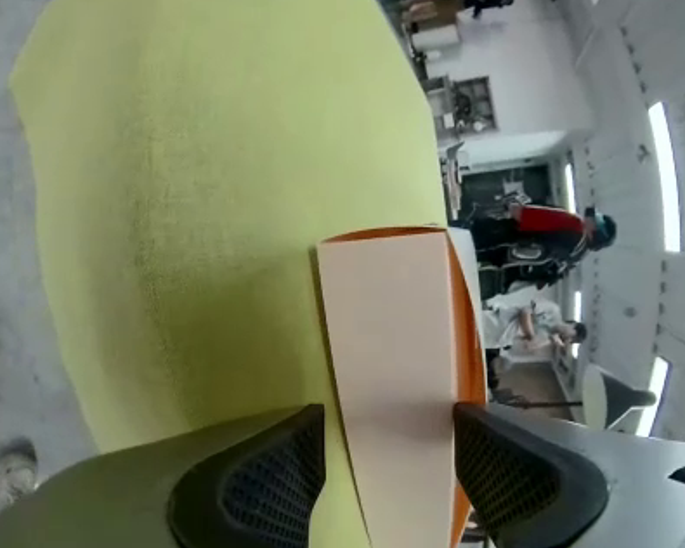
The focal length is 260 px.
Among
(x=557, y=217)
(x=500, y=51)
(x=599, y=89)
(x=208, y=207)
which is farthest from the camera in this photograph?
(x=500, y=51)

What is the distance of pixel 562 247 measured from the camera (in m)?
1.08

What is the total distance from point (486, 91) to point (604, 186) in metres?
2.42

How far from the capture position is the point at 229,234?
0.368 ft

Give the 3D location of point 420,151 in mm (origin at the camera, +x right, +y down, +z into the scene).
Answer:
(130, -215, 418)

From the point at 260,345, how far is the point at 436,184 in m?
0.52

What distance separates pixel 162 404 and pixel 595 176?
209.75 inches

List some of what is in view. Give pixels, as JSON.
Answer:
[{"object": "folder", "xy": [392, 392]}]

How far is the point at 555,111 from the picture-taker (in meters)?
2.79

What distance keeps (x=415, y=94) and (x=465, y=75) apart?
4305mm

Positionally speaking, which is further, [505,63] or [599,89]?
[505,63]

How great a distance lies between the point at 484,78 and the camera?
3.12 meters

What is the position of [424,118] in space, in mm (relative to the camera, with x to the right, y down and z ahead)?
(158, -322, 476)

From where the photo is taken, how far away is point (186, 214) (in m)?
0.09

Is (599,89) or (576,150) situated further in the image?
(576,150)

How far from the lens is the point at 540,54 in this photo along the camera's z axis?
2596mm

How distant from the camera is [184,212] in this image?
9.4 centimetres

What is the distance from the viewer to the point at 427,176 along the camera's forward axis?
45.7 centimetres
